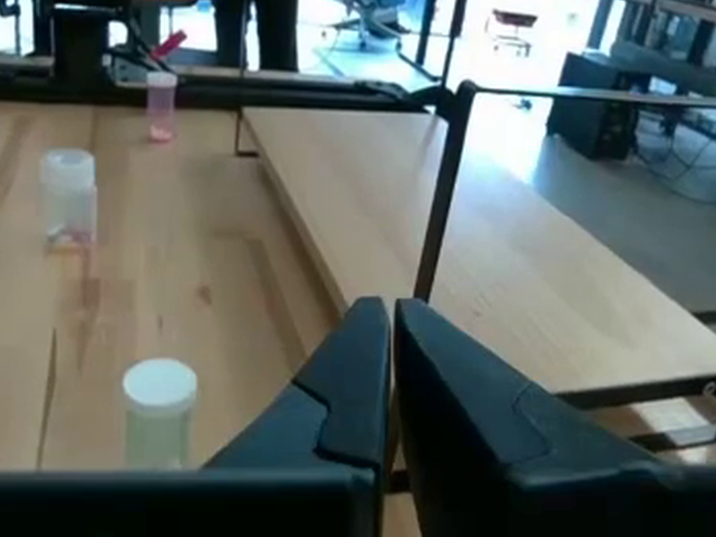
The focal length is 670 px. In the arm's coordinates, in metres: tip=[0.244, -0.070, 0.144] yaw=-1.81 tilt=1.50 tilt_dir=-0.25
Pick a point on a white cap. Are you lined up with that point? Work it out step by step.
White cap: at (159, 379)
Going straight down, the gripper lands: below the image
Gap right in the image ~ -0.062 m
Gap up in the image ~ 0.107 m
Image right, in the arm's axes = (cos(yaw), sin(yaw)) = (cos(-1.81), sin(-1.81)) = (-0.237, -0.972)
Image up, in the arm's axes = (-sin(yaw), cos(yaw)) = (0.972, -0.237)
Move = gap right * image right + gap up * image up = -0.062 * (-0.237, -0.972) + 0.107 * (0.972, -0.237) = (0.119, 0.035) m
Target = tip + move = (0.244, -0.070) + (0.119, 0.035) = (0.363, -0.035) m
Distance to move = sqrt(0.119**2 + 0.035**2) = 0.124 m
Lined up (within 0.02 m)? 0.124 >= 0.02, so no
